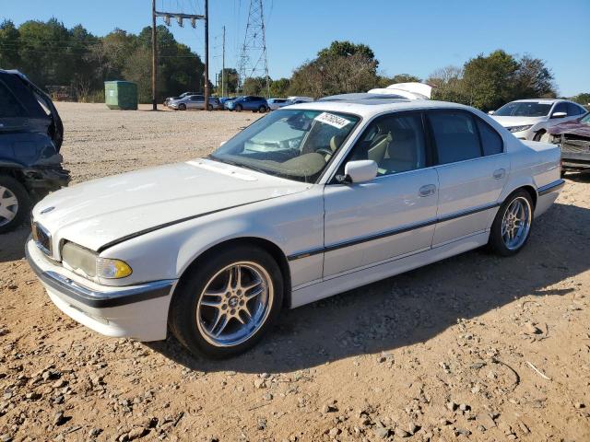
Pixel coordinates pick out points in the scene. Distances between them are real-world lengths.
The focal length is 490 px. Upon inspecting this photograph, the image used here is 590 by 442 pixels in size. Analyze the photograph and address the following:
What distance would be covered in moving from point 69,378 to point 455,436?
218 cm

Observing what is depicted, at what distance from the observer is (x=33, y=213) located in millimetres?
3518

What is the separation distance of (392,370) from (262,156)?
1.91m

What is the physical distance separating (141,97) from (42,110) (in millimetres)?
54052

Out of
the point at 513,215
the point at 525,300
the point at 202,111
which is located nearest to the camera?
the point at 525,300

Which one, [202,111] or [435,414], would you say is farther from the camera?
[202,111]

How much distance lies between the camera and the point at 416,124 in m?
4.14

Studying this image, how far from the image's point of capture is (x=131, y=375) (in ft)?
9.68

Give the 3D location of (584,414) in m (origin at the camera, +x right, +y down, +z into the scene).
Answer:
(1.59, 1.06, 2.71)

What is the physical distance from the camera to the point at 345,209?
3.43 metres

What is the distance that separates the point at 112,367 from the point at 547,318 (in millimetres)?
3168

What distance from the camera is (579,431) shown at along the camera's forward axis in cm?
259

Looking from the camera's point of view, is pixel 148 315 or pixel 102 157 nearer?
pixel 148 315

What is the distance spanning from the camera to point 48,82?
202ft

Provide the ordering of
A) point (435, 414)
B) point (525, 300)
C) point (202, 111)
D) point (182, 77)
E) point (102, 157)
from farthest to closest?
point (182, 77)
point (202, 111)
point (102, 157)
point (525, 300)
point (435, 414)

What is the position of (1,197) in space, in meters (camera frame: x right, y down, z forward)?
(-3.21, -0.26, 5.40)

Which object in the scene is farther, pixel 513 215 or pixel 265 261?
pixel 513 215

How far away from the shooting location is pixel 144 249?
268cm

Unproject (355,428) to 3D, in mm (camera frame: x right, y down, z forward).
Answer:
(312, 1074, 2555)

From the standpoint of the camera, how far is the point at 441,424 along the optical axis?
2.61 m

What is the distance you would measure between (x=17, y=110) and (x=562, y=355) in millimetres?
5913

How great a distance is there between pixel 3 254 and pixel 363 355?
3754mm

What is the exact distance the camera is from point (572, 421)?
2662mm
